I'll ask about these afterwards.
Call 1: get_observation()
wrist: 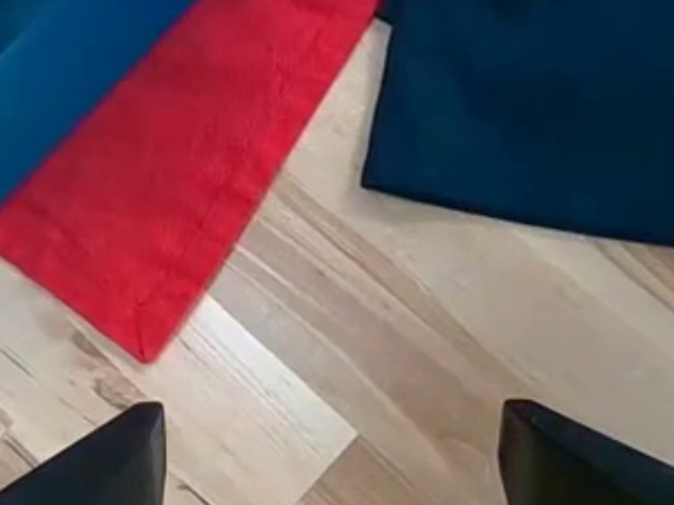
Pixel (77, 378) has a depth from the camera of 26.6 centimeters.
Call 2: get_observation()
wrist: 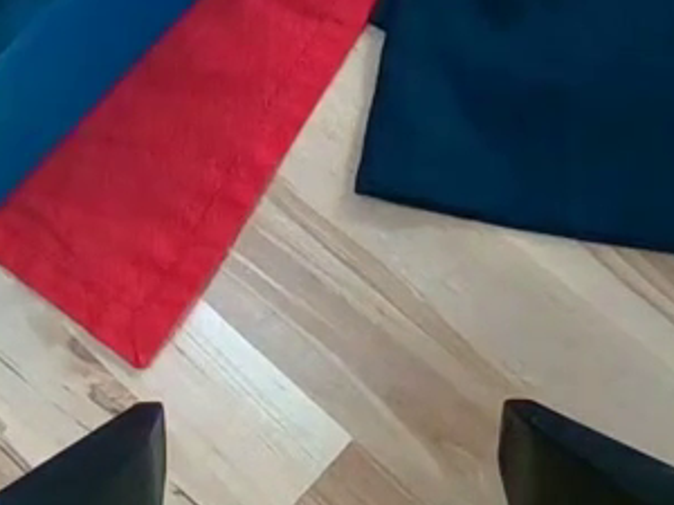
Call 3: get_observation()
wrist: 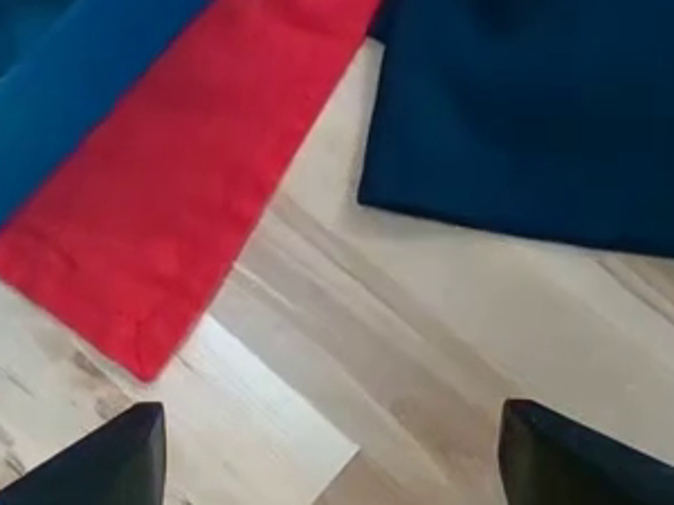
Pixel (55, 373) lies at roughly 27.0 centimeters from the camera.
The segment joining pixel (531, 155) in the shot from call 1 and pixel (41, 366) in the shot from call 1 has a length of 19.5 centimeters.
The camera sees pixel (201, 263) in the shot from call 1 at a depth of 26.9 centimeters.
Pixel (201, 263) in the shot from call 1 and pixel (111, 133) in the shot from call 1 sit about 6.5 centimeters from each other.
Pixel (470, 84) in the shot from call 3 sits 27.0 centimeters from the camera.
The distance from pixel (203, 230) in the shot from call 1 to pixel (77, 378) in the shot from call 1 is 7.4 centimeters.
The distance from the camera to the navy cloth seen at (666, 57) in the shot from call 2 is 26.2 centimeters.
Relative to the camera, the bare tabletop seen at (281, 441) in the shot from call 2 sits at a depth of 25.4 centimeters.
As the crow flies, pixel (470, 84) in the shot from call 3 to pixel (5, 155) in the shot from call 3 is 16.6 centimeters.
